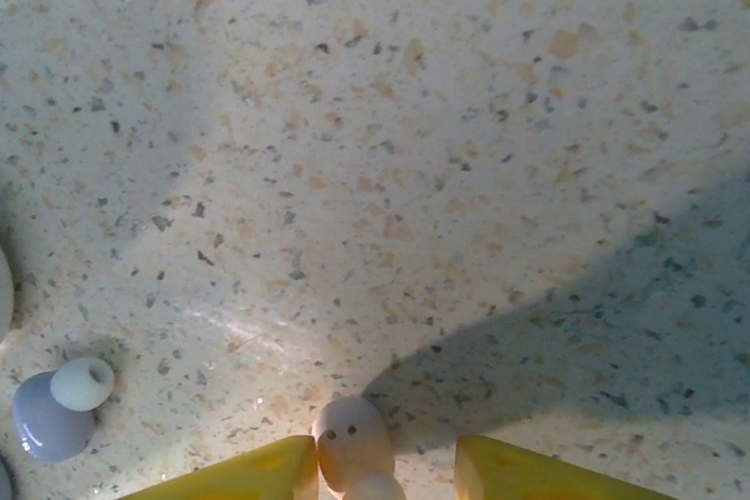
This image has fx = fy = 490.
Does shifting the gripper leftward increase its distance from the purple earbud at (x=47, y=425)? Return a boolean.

False

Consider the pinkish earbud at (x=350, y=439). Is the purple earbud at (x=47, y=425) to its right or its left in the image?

Left

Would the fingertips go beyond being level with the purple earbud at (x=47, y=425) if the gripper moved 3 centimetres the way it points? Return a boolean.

True

